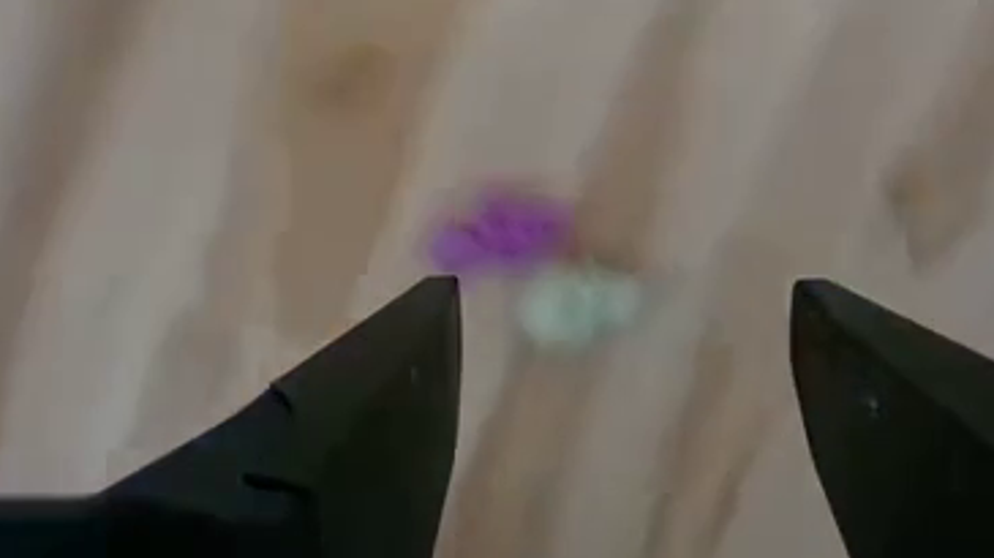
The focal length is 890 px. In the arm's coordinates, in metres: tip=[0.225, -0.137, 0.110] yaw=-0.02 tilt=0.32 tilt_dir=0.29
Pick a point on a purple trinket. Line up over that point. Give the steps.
Purple trinket: pixel (497, 232)
Going straight down, the gripper lands at: (448, 129)
Error right in the image ≈ 0.011 m
Error up in the image ≈ -0.028 m
Image right, in the arm's axes = (cos(yaw), sin(yaw)) = (cos(-0.02), sin(-0.02)) = (1.000, -0.020)
Image up, in the arm's axes = (-sin(yaw), cos(yaw)) = (0.020, 1.000)
Move = error right × image right + error up × image up = 0.011 × (1.000, -0.020) + (-0.028) × (0.020, 1.000) = (0.010, -0.028) m
New position = tip + move = (0.225, -0.137) + (0.010, -0.028) = (0.235, -0.165) m
Length of the move = √(0.010² + (-0.028)²) = 0.030 m
Lined up before the move (within 0.02 m)? 0.030 ≥ 0.02, so no
